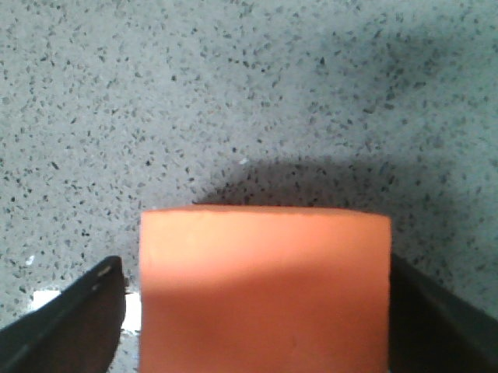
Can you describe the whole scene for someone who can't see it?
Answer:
A plain orange block-like object sits between two dark, blurry gripper fingers at the bottom of the view. Behind it is a grey speckled surface with nothing else standing on it. A small patch of white shows beside the left finger.
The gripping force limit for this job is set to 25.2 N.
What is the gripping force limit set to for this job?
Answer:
The gripping force limit is set to 25.2 N.
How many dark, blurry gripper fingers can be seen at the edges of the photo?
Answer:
There are two dark gripper fingers in view.
How close are the fingertips to the orange cube at pixel (264, 287), distance-wise in mm? A rough figure will do.
Answer:
around 28 mm
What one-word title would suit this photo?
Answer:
Gripping
